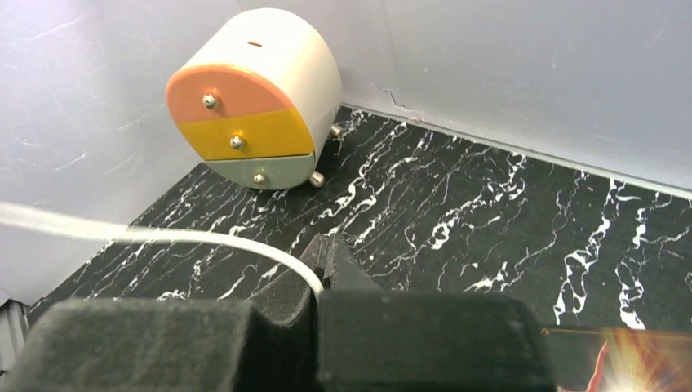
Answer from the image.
[request] Pixel <482, 327> or pixel <411, 175>, farther from camera?
[reply] Pixel <411, 175>
[request] Next: depth of pixel <59, 193> minus depth of pixel <322, 59>. Measure in inches. A rough figure will do.
[reply] 5 in
[request] What distance separates pixel <520, 192> from pixel <59, 193> (inches)? A rough figure will do.
[reply] 32 in
[request] Which is closest to the camera between pixel <310, 49> and pixel <201, 35>?
[reply] Pixel <310, 49>
[request] Compute the depth of pixel <520, 192> in camera coordinates. Measure in inches. A rough figure will do.
[reply] 19 in
[request] What distance separates pixel <201, 35> from pixel <411, 175> (inches)? A rough figure will do.
[reply] 22 in
